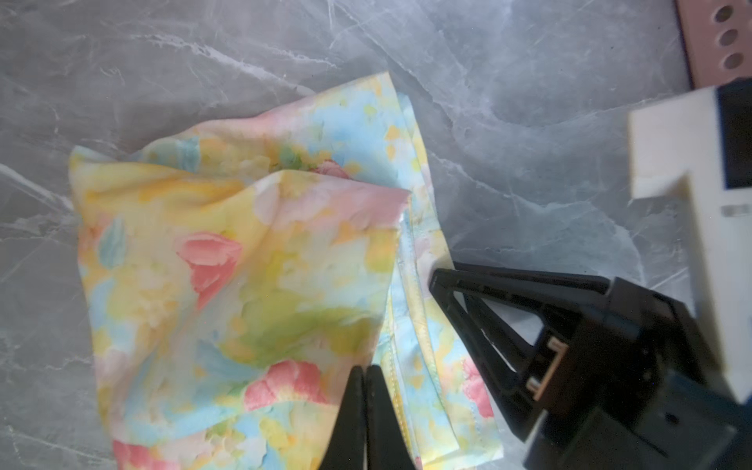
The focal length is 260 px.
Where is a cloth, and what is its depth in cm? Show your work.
Pixel: (262, 245)
Edges: (93, 349), (450, 264)
Apparent size = sqrt((450 - 93)**2 + (349 - 264)**2) = 367 px
True size ~ 19.4 cm
Depth = focal length * true size / apparent size = 260 * 19.4 / 367 = 13.7 cm
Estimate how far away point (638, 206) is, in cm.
19.3
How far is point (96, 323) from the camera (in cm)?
12.9
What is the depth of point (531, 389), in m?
0.12
